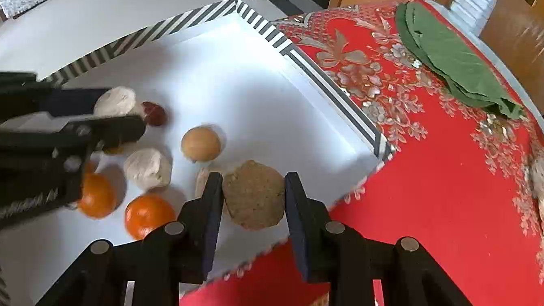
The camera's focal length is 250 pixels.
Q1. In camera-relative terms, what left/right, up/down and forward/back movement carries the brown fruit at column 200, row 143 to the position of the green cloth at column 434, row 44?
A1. 29 centimetres right, then 12 centimetres up, then 10 centimetres forward

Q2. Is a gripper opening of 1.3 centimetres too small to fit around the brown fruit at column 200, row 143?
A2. yes

